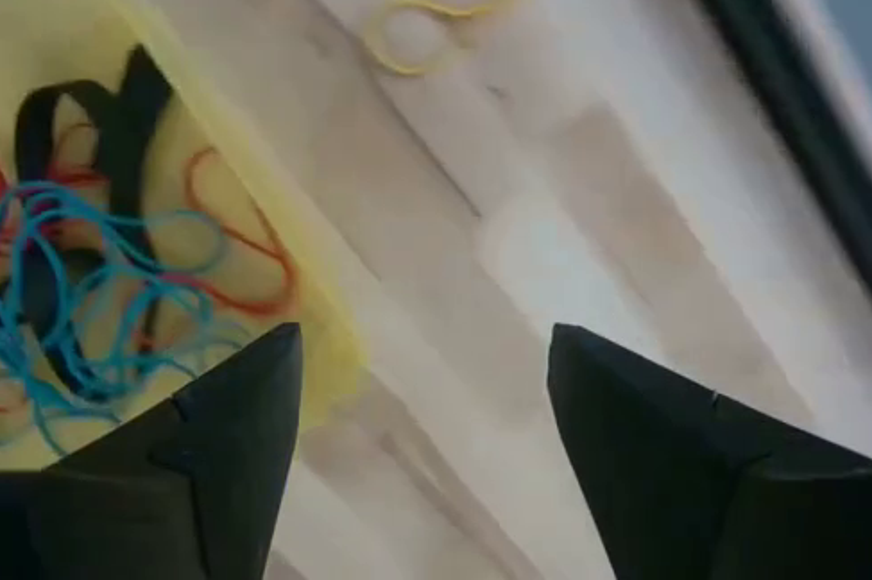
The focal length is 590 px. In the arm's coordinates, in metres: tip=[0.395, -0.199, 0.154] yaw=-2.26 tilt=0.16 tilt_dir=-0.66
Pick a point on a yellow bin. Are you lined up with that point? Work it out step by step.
Yellow bin: pixel (36, 24)
Going straight down, the gripper lands at: (406, 227)
Gap right in the image ≈ -0.159 m
Gap up in the image ≈ 0.087 m
Image right, in the arm's axes = (cos(yaw), sin(yaw)) = (cos(-2.26), sin(-2.26)) = (-0.636, -0.772)
Image up, in the arm's axes = (-sin(yaw), cos(yaw)) = (0.772, -0.636)
Move = gap right × image right + gap up × image up = -0.159 × (-0.636, -0.772) + 0.087 × (0.772, -0.636) = (0.168, 0.067) m
New position = tip + move = (0.395, -0.199) + (0.168, 0.067) = (0.563, -0.132) m
Length of the move = √(0.168² + 0.067²) = 0.181 m
Lined up (within 0.02 m)? 0.181 ≥ 0.02, so no
